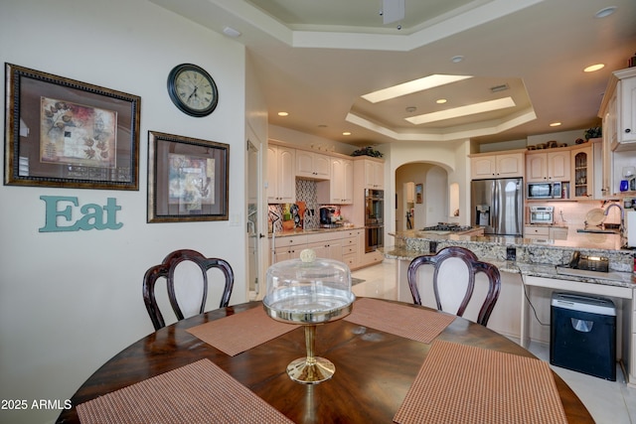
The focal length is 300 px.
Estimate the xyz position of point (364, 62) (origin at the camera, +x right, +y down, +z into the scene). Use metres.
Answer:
(0.46, -1.50, 3.01)

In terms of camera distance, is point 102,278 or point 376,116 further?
point 376,116

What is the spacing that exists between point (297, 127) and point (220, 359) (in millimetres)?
4888

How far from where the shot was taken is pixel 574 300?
7.50 ft

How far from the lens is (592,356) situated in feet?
7.31

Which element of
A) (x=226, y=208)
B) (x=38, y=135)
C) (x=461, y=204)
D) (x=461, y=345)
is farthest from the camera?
(x=461, y=204)

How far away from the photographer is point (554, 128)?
17.8 feet

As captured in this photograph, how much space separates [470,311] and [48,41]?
12.6ft

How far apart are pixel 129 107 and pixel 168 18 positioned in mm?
780

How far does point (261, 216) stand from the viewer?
3.65 metres

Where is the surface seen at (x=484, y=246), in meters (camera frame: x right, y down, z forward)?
(1.63, 0.34, 2.94)

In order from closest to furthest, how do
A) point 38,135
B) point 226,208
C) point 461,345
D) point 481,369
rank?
point 481,369, point 461,345, point 38,135, point 226,208

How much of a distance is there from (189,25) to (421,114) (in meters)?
4.12

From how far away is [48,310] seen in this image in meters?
1.73

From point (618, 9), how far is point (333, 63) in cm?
221

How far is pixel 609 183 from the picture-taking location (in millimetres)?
3197

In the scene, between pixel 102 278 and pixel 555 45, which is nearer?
pixel 102 278

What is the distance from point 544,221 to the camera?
5645 millimetres

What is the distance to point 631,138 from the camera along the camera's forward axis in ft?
8.15

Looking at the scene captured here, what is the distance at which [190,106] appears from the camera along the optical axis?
233 centimetres

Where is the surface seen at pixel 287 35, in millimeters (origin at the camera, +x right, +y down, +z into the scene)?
(-271, -1581, 2682)

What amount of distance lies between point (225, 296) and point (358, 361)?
0.96 m

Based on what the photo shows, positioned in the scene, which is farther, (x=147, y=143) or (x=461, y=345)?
(x=147, y=143)
